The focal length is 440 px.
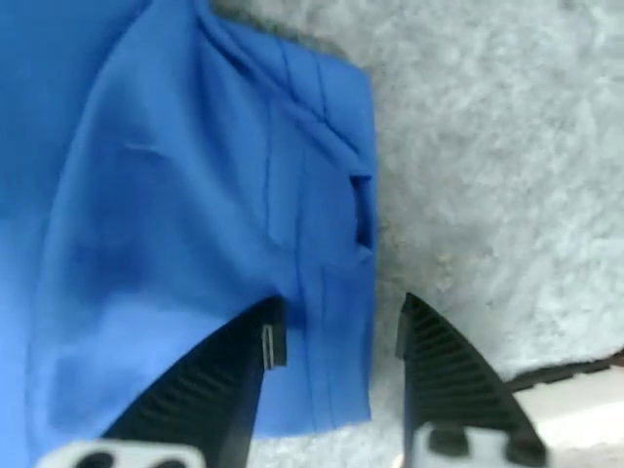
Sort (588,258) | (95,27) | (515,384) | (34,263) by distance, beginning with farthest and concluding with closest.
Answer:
1. (515,384)
2. (588,258)
3. (34,263)
4. (95,27)

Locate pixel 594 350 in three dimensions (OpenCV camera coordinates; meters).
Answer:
(0.102, 0.042, 0.158)

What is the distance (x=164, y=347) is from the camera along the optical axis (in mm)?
115

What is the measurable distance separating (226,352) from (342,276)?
0.114ft

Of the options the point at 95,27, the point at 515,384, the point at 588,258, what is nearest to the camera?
the point at 95,27

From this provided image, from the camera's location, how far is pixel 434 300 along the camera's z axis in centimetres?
13.5

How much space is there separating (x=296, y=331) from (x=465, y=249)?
0.054 metres

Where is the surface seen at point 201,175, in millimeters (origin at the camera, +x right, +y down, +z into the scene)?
(-24, -13, 96)

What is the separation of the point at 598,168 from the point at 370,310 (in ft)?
0.239

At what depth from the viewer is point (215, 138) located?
3.72 inches

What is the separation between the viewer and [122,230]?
101 mm

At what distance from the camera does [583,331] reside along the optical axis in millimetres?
152

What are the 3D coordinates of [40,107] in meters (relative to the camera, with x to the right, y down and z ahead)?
(-0.053, -0.025, 0.087)

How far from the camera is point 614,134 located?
0.115 meters

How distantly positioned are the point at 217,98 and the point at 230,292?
1.89 inches

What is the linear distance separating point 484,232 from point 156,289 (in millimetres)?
90

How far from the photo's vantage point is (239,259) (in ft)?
0.356

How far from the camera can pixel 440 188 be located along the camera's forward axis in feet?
0.379

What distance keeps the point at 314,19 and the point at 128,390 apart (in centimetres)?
10.3

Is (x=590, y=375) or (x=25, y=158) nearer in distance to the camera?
(x=25, y=158)

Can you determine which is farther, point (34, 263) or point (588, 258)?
point (588, 258)

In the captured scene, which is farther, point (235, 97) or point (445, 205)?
point (445, 205)

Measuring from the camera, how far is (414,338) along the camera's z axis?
4.24 inches
